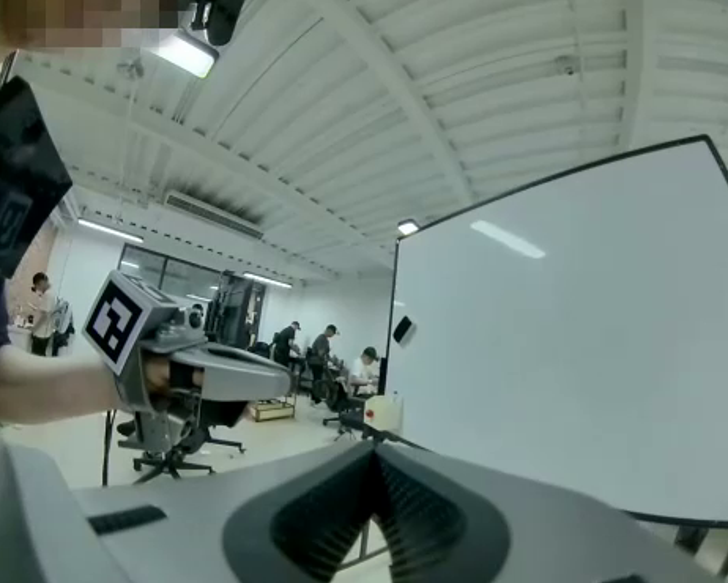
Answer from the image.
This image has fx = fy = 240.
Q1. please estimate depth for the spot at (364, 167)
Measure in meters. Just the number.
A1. 2.251

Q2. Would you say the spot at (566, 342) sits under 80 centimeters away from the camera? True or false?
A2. true

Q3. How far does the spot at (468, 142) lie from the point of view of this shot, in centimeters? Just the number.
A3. 175.9

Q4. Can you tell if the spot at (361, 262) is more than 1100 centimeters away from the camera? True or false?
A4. false

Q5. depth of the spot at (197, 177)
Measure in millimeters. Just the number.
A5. 2432

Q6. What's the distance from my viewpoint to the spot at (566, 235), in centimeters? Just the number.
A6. 51.6

